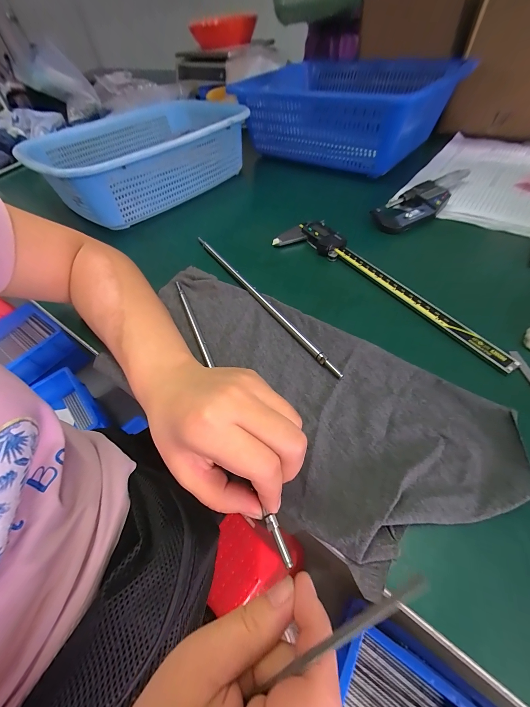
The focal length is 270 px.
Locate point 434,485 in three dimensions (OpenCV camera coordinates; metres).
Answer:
(0.106, 0.082, 0.166)

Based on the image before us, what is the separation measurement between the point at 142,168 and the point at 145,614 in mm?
480

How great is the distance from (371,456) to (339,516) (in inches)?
1.76

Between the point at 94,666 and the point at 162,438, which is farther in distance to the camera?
the point at 94,666

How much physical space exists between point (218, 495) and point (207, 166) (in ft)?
1.583

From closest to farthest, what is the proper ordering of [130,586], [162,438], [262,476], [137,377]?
[262,476] → [162,438] → [137,377] → [130,586]

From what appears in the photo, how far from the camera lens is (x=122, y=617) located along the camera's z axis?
0.206 metres

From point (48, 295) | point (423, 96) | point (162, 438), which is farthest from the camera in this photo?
point (423, 96)

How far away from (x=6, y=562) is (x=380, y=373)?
0.312m

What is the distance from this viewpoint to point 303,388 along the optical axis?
0.709 ft

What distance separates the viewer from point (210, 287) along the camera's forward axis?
0.294 metres

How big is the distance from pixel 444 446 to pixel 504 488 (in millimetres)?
36

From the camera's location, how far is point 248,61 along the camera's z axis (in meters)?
0.609

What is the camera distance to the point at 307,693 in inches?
3.99

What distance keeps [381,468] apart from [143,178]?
44.4cm

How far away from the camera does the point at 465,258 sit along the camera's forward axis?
37.1 centimetres

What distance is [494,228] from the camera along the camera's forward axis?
32.4 cm

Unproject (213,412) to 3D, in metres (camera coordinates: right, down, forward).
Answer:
(-0.027, 0.031, 0.140)

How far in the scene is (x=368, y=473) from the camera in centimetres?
17.3

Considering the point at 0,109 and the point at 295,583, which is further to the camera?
the point at 0,109

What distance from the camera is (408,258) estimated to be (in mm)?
411

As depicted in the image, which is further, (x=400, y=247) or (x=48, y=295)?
(x=400, y=247)

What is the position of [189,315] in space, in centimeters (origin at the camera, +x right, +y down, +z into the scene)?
(-7.8, -4.0, 27.5)
